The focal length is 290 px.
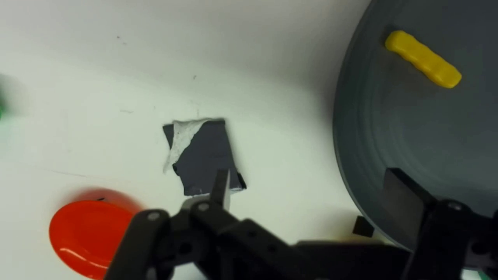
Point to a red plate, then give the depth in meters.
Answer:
[87, 233], 0.265 meters

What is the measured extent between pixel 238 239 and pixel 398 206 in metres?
0.094

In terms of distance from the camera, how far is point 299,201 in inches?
9.73

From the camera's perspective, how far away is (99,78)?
0.215 metres

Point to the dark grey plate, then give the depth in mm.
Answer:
[420, 128], 213 mm

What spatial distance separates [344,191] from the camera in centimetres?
24.1

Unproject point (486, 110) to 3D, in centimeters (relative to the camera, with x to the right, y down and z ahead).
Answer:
(16.9, -2.2, 20.5)

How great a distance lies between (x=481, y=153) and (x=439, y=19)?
0.109m

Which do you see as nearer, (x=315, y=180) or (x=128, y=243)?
(x=128, y=243)

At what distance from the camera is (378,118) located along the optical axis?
0.211 metres

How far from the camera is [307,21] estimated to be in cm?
19.2

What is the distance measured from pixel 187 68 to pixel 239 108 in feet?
0.156

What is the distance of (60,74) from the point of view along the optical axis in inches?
8.49

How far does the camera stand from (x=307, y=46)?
19.8 cm

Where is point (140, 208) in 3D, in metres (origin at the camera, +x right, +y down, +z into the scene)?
(-0.099, 0.062, 0.259)

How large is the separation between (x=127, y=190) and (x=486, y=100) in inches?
11.39

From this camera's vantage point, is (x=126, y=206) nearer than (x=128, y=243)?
No

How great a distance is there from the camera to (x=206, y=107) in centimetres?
21.9

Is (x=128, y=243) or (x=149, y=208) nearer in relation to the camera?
(x=128, y=243)
